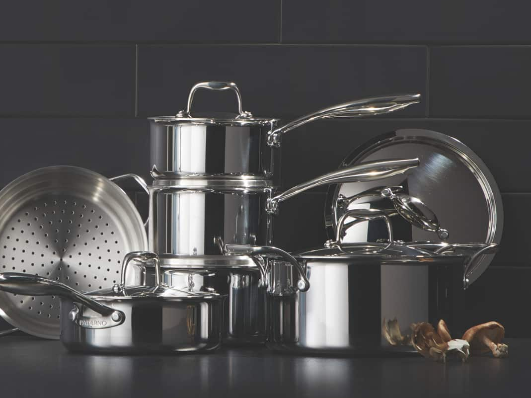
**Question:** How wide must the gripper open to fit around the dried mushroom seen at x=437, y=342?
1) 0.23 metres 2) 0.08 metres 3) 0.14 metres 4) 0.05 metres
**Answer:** 4)

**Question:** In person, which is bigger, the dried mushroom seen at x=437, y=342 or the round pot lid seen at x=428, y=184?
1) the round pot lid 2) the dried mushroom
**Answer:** 1)

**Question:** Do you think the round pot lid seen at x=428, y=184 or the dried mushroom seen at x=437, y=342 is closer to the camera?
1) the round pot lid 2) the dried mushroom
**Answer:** 2)

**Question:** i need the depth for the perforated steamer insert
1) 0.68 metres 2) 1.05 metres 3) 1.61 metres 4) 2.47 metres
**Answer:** 3)

